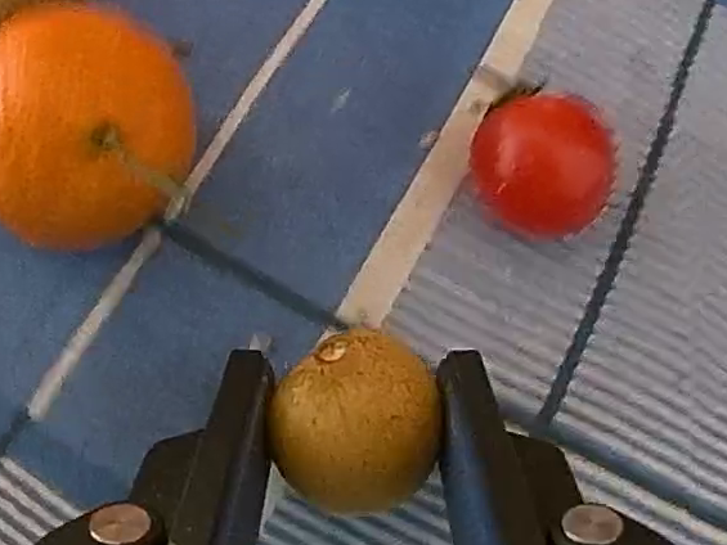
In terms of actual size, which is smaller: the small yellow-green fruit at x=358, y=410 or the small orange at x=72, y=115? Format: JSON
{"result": "small yellow-green fruit"}

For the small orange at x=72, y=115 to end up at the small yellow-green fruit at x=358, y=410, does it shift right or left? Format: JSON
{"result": "right"}

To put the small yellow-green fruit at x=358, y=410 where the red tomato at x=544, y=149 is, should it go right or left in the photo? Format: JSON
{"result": "right"}

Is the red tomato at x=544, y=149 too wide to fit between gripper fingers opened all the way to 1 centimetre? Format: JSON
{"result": true}

